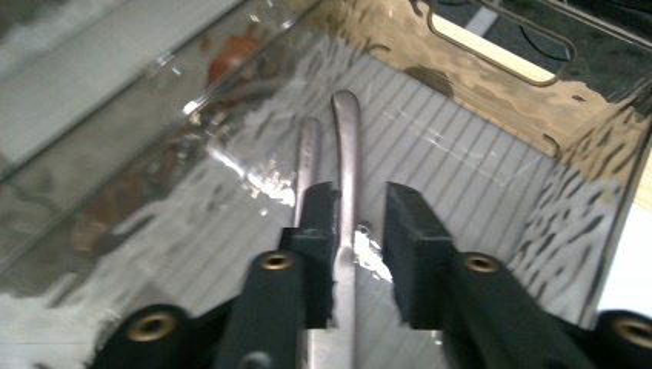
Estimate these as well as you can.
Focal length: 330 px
Can you tell how far the metal utensils at pixel <348, 162> is from the camera?
(A) 35.5 centimeters
(B) 20.3 centimeters

B

Can you tell how far the spot at pixel <352, 323> is from the camera?
(A) 29.7 centimeters
(B) 16.7 centimeters

B

Can you tell how far the spot at pixel <325, 76> is from the camera?
(A) 6.0 centimeters
(B) 11.7 centimeters
(C) 22.9 centimeters

C

Can you tell how far the spot at pixel <419, 188> is from the camera?
(A) 30.4 centimeters
(B) 20.1 centimeters

B

Can you tell how far the spot at pixel <555, 23> is from the camera?
(A) 8.7 centimeters
(B) 12.2 centimeters
(C) 6.2 centimeters
(D) 17.2 centimeters

D

Can you tell how far the spot at pixel <618, 111> is from the camera?
(A) 29.8 centimeters
(B) 17.5 centimeters

B

Looking at this photo, what's the depth of the spot at pixel <588, 180>?
(A) 3.4 centimeters
(B) 15.8 centimeters
(C) 34.1 centimeters
(D) 7.3 centimeters

B

